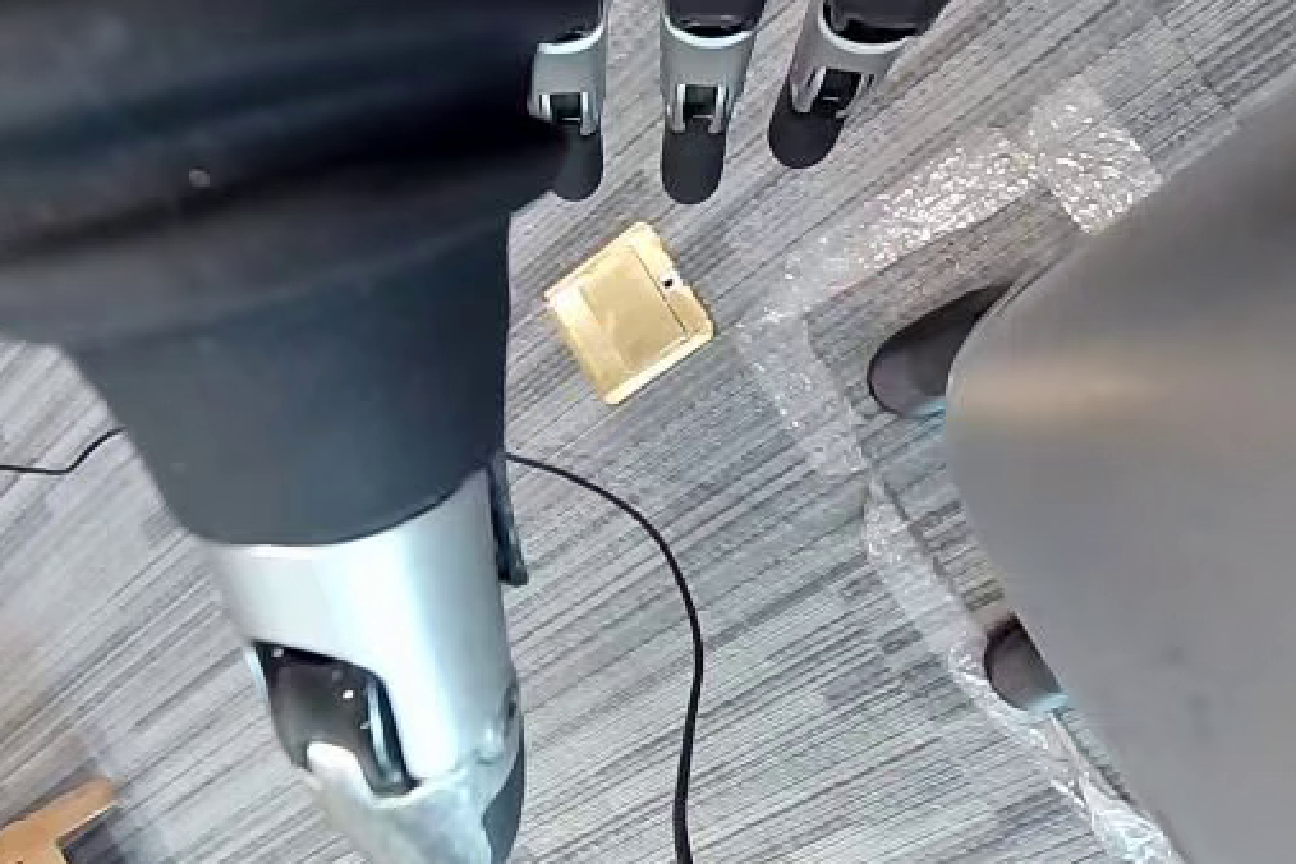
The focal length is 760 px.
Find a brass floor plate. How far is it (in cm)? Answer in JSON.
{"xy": [630, 310], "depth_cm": 64.0}
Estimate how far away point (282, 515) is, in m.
0.066
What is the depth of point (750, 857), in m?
0.649
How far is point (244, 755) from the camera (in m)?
0.838
